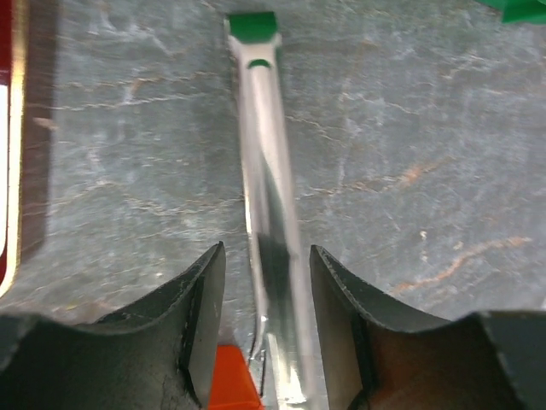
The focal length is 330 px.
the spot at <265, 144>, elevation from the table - 2.7 cm
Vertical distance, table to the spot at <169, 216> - 0.0 cm
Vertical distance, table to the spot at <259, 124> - 2.4 cm
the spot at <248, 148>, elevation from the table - 2.0 cm
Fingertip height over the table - 6.2 cm
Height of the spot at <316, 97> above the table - 0.0 cm
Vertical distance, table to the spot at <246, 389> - 4.1 cm
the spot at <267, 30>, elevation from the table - 1.5 cm
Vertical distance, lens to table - 18.8 cm
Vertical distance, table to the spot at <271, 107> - 2.3 cm
